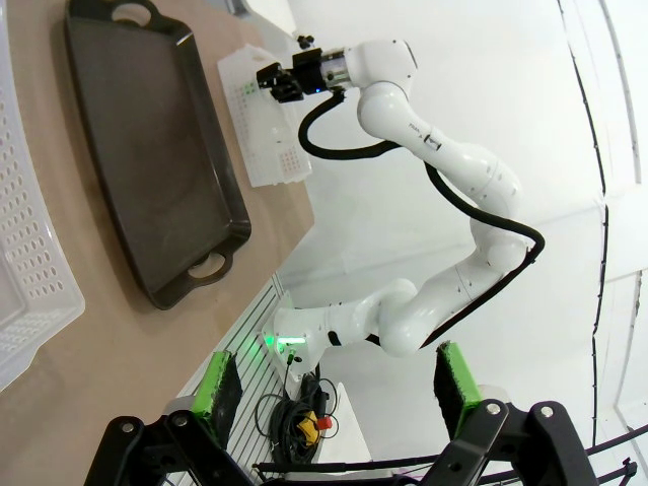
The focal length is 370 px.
The camera sees the tray located at (152, 151) at a depth of 44 centimetres.
Measured in 3D, the distance from the tray located at (152, 151) to point (148, 454) is 43 centimetres.
The camera sees point (148, 454) at a depth of 8 centimetres.
Measured from the camera, point (591, 354) is 174 centimetres away.
The camera is separated from point (628, 141) by 128 centimetres.
